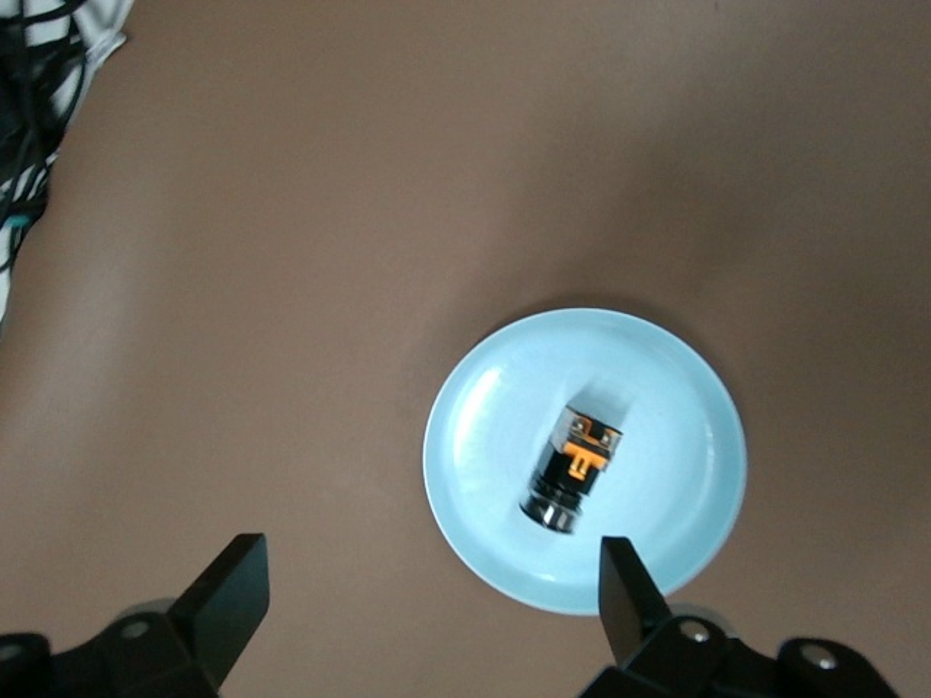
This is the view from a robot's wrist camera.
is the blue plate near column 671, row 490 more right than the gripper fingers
yep

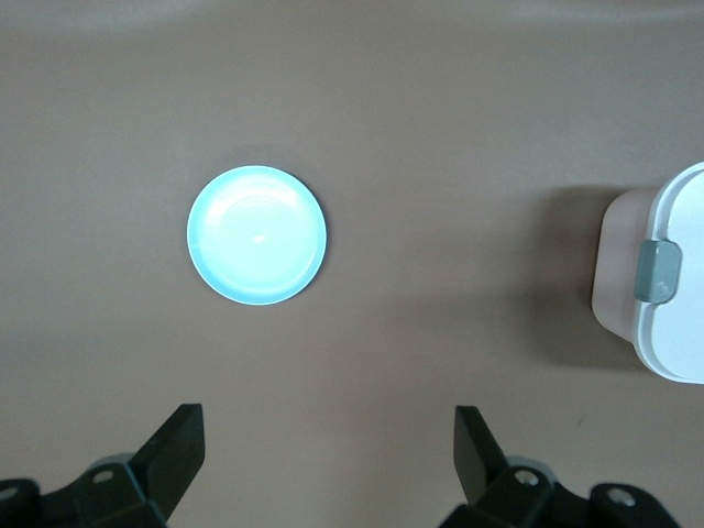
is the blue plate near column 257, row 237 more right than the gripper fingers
nope

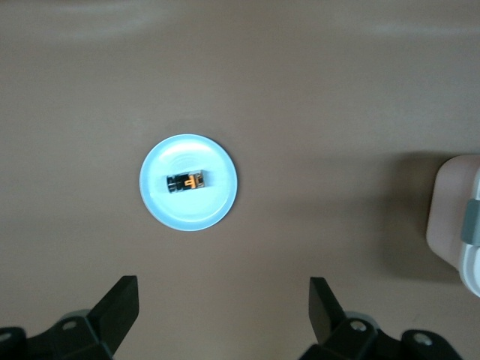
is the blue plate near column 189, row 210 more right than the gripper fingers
nope

